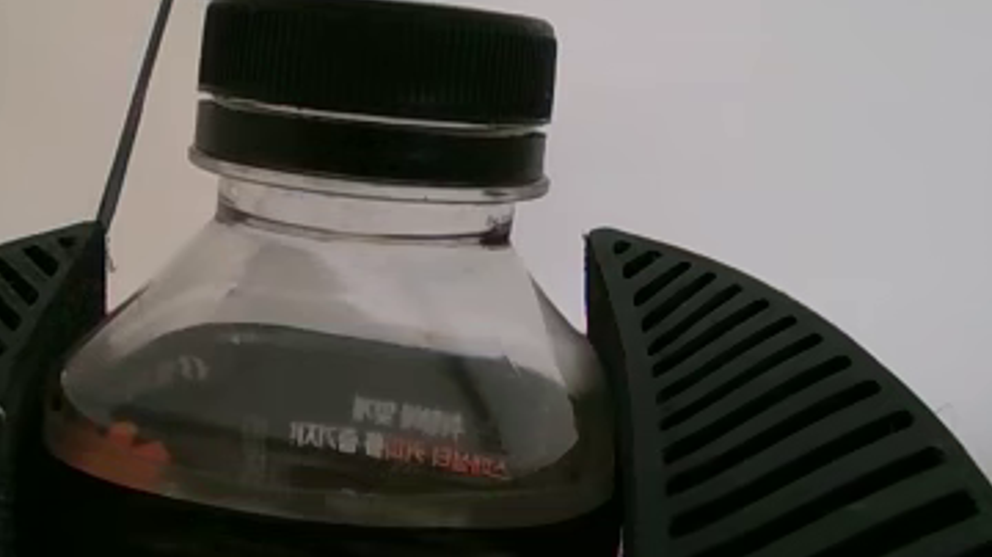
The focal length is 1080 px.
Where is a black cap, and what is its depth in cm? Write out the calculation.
Location: (442, 89)
Edges: (367, 180), (384, 2)
Apparent size = sqrt((384 - 367)**2 + (180 - 2)**2) = 179 px
Physical size ~ 1.7 cm
Distance from the camera = focal length * physical size / apparent size = 1080 * 1.7 / 179 = 10.3 cm
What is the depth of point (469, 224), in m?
0.11
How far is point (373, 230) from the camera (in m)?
0.11
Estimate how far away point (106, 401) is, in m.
0.10
